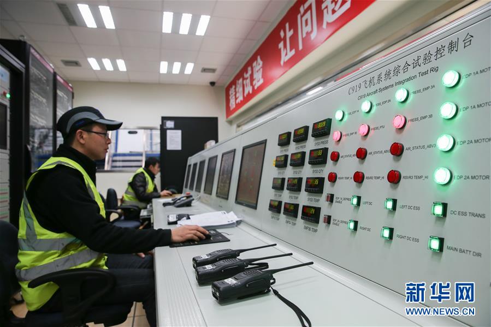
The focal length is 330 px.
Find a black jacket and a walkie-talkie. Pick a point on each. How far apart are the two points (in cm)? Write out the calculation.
Black jacket: pixel (83, 211), depth ≈ 116.1 cm
Walkie-talkie: pixel (247, 283), depth ≈ 76.0 cm
Difference in the image plane ≈ 58.0 cm
Depth difference = 116.1 - 76.0 = 40.1 cm
Distance = sqrt(difference in the image plane^2 + depth difference^2) = sqrt(58.0^2 + 40.1^2) = 70.5 cm
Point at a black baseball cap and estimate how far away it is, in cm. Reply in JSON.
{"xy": [83, 120], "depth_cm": 138.6}
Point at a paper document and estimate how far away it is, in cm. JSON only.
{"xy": [212, 220], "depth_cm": 148.5}
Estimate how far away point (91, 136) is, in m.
1.41
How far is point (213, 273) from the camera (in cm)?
83.0
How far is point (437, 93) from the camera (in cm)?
72.0
